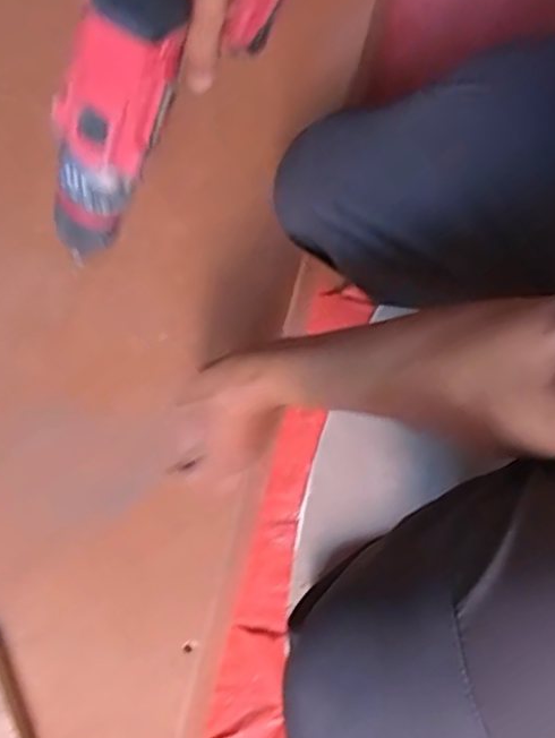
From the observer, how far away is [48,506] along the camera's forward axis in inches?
24.54

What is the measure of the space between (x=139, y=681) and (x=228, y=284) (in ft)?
1.21

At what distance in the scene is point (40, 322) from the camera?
0.67m

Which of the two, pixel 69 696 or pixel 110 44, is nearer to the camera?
pixel 110 44

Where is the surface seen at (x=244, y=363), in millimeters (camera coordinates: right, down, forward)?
(-20, -1, 463)

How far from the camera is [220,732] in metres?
0.63

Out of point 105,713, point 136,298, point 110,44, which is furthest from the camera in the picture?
point 136,298

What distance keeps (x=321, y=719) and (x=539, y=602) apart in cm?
8.9

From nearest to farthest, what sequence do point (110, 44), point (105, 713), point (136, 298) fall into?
point (110, 44)
point (105, 713)
point (136, 298)

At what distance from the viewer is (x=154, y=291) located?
0.69 m

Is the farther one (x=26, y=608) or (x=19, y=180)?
(x=19, y=180)

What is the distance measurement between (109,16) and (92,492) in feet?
1.28

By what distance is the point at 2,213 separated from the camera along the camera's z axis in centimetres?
72.5

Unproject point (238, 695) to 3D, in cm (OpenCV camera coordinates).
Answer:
(-3.8, 31.4, 64.2)

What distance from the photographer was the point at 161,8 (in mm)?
387

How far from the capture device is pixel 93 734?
21.51 inches

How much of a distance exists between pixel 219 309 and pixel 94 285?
0.11 meters

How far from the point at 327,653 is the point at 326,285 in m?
0.55

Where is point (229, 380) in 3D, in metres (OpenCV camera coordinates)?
(-0.030, 0.011, 0.473)

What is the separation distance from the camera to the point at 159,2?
388 millimetres

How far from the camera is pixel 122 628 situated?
0.59m

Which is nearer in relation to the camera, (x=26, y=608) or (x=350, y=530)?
(x=26, y=608)

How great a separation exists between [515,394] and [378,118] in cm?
29.5
